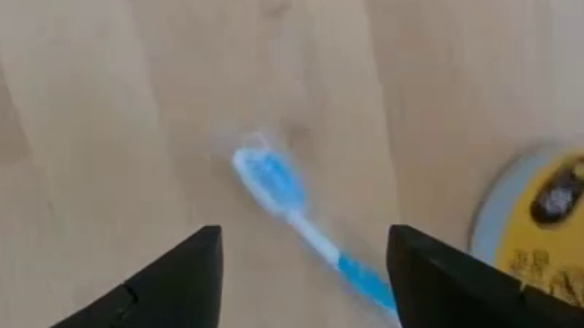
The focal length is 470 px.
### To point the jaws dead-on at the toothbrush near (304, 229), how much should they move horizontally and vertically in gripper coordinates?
0.008 metres to the right; 0.036 metres down

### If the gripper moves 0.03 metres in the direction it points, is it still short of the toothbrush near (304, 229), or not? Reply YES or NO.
YES

